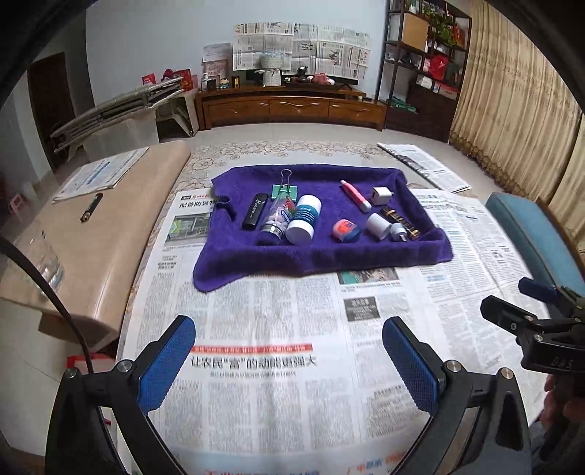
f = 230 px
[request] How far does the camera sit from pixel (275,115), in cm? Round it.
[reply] 178 centimeters
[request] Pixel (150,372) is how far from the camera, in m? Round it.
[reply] 0.06 meters
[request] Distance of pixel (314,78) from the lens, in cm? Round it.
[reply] 156 centimeters
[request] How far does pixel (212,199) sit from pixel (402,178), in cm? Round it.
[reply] 38 centimeters
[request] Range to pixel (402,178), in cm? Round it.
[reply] 41 centimeters
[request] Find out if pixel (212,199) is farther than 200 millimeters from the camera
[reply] yes
